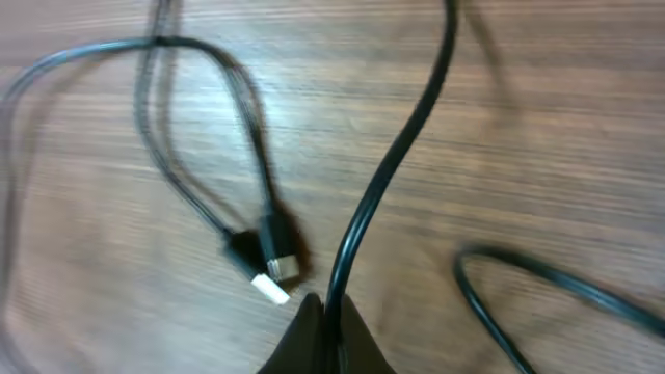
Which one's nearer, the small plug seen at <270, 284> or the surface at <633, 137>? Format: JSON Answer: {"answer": "surface at <633, 137>"}
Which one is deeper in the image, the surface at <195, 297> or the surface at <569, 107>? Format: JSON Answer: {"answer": "surface at <195, 297>"}
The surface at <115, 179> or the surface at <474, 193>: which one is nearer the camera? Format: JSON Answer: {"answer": "surface at <474, 193>"}
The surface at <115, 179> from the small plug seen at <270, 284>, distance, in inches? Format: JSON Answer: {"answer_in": 3.5}
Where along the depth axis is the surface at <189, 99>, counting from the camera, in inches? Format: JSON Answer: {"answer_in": 5.3}
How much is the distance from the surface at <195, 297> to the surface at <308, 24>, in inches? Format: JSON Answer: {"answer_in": 4.6}
